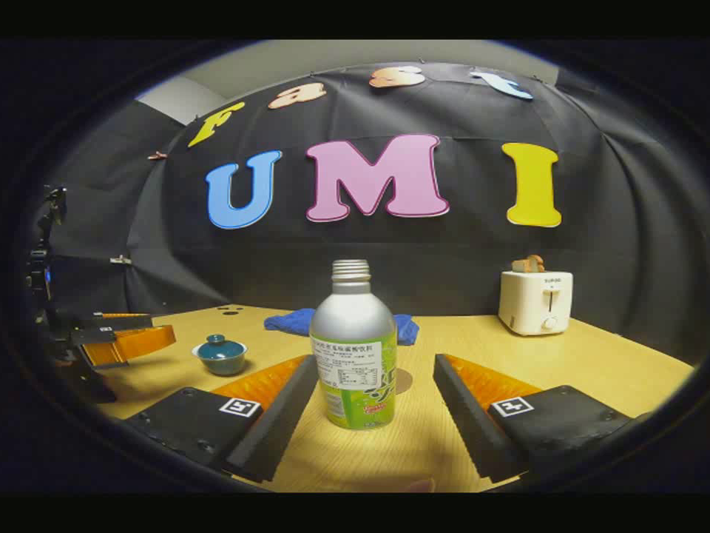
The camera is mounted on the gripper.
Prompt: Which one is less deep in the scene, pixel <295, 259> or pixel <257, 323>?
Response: Pixel <257, 323>

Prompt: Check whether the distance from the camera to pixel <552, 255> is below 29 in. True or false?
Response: True

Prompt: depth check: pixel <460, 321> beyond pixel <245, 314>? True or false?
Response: False

